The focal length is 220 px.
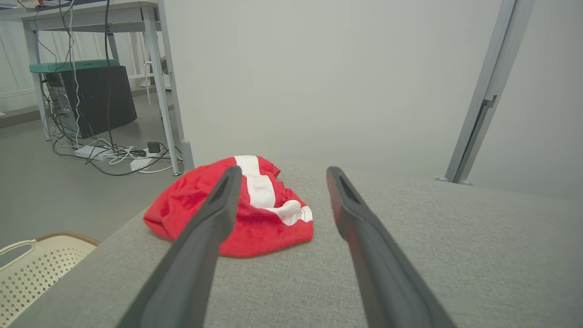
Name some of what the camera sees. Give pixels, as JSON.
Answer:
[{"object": "pale basket", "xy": [27, 268]}]

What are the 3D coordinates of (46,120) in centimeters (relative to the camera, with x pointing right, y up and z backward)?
(-182.6, 29.1, -156.8)

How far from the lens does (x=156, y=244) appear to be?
10.75 inches

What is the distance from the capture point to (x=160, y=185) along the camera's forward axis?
1081mm

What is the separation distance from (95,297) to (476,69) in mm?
858

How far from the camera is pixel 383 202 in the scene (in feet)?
1.158

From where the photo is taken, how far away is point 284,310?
8.02 inches

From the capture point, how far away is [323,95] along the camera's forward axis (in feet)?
2.326

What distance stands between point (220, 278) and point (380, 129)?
0.627 metres

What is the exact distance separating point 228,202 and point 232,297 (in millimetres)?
181

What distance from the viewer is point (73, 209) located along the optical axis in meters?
0.913

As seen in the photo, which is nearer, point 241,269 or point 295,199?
point 241,269

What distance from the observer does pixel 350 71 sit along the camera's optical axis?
2.157 feet

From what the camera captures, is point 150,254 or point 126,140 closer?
point 150,254

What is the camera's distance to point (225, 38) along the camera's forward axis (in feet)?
2.380

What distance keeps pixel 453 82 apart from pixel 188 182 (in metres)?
0.696

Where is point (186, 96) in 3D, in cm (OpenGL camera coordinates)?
(-40.6, 24.7, -86.2)

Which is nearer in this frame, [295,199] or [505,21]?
[295,199]
